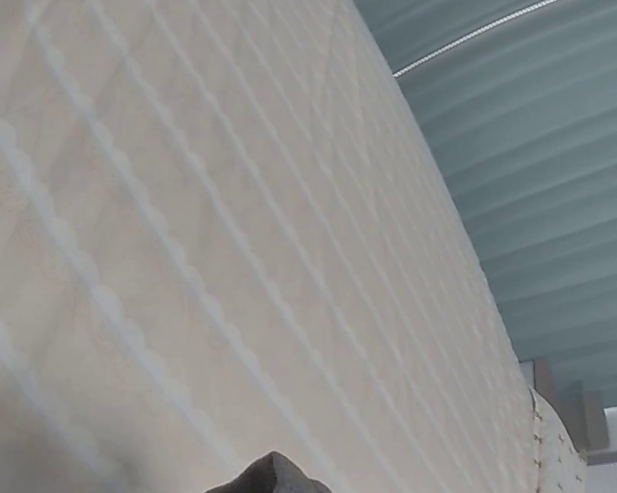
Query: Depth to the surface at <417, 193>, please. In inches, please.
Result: 34.7 in
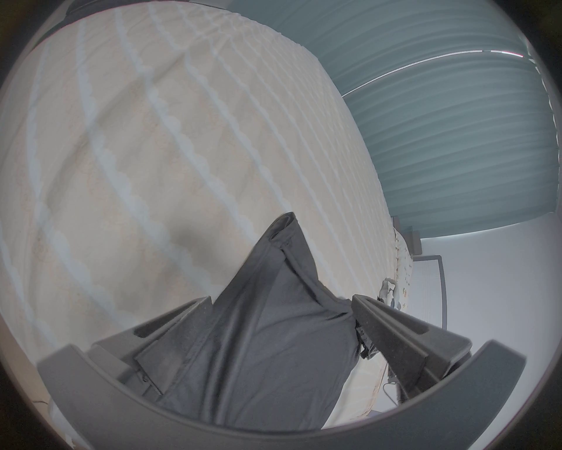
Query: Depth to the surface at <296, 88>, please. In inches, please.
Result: 12.9 in
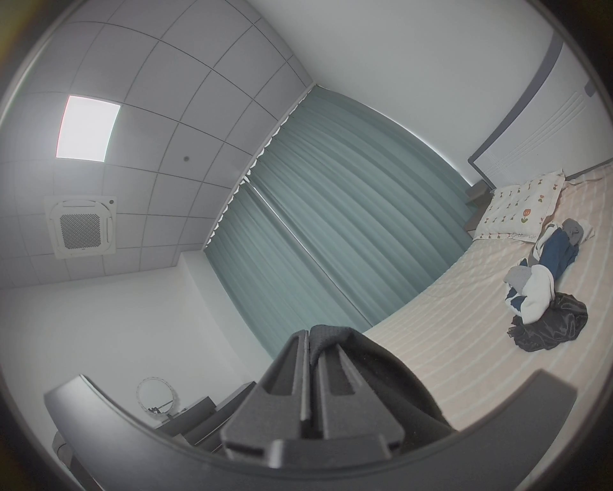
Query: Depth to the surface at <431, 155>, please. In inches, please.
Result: 49.6 in
